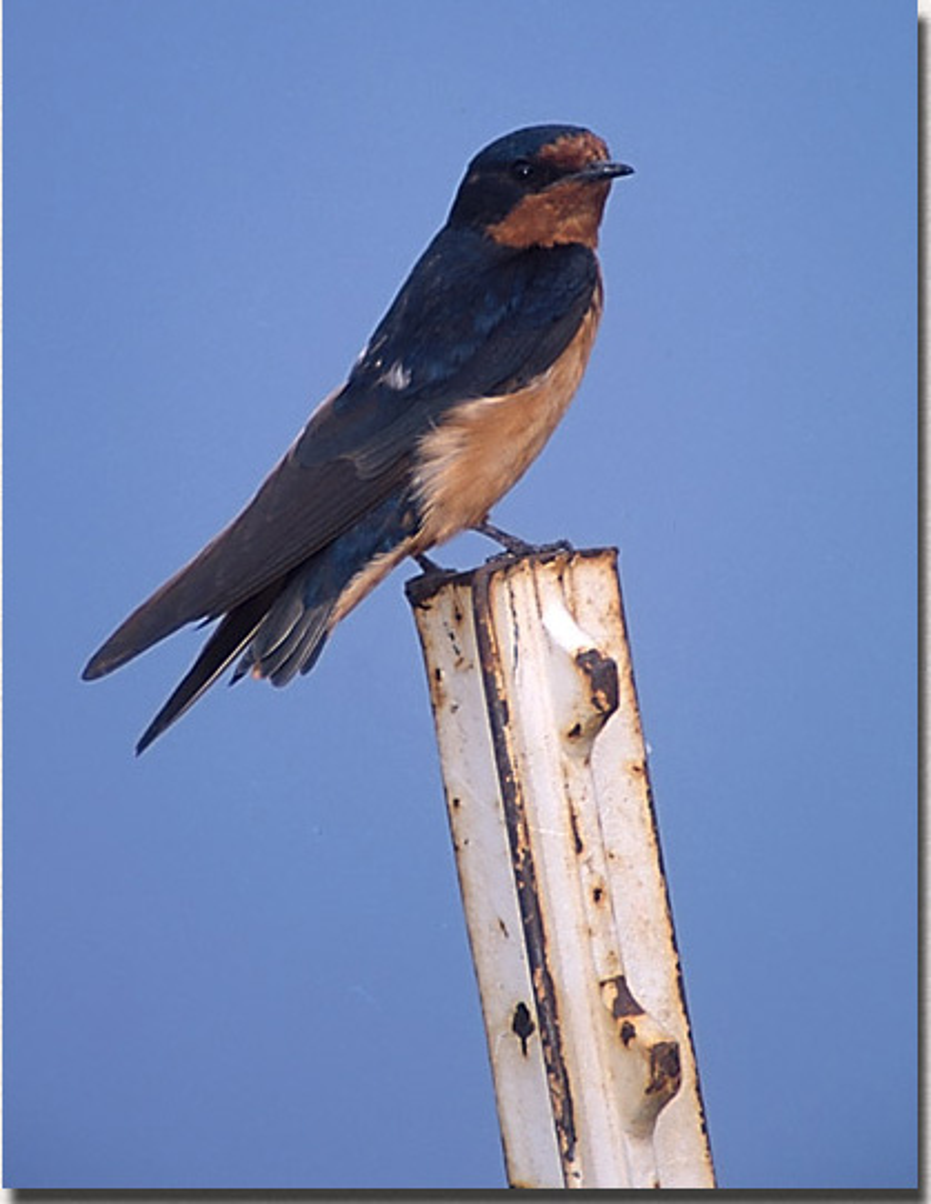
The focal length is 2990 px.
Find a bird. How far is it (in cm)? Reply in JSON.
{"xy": [407, 423], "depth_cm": 65.1}
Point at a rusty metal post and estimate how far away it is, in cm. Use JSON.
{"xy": [563, 874], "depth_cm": 56.7}
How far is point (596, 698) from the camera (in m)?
0.569
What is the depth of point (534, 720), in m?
0.570
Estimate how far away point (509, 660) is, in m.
0.573
